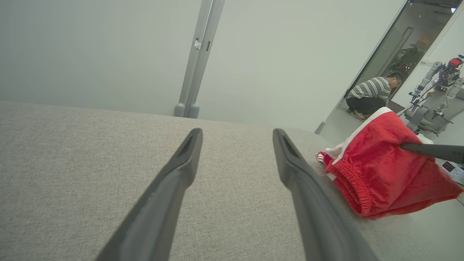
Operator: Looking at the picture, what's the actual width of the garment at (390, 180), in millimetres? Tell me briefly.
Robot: Roughly 142 mm.
